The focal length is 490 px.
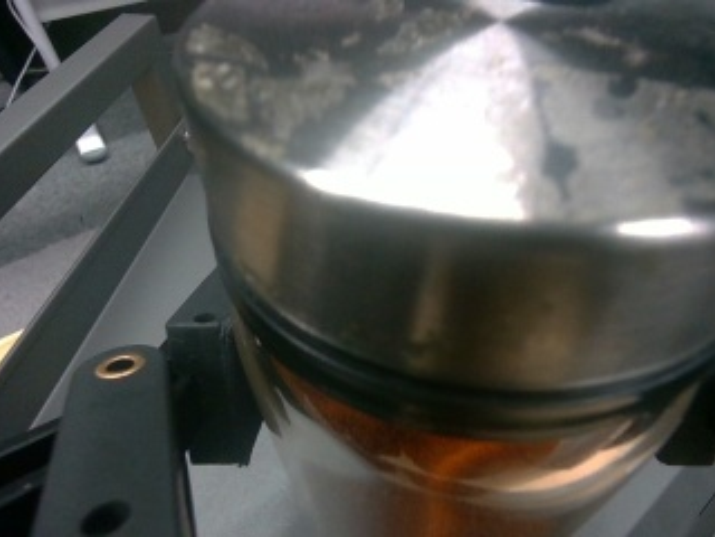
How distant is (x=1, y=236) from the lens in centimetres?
131.3

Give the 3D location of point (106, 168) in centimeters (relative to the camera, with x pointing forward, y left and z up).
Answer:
(150.9, 75.1, 29.8)

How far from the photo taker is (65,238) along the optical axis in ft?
4.283

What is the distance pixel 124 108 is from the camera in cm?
172.6

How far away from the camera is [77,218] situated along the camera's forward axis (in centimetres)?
136.0

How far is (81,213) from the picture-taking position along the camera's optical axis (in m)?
1.369

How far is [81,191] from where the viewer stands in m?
1.439

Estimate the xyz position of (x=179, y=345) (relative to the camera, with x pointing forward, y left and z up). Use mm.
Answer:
(81, 29, -13)

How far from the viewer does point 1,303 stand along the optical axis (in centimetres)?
115.6

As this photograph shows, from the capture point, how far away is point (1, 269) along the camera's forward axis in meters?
1.230

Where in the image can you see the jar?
(501, 278)
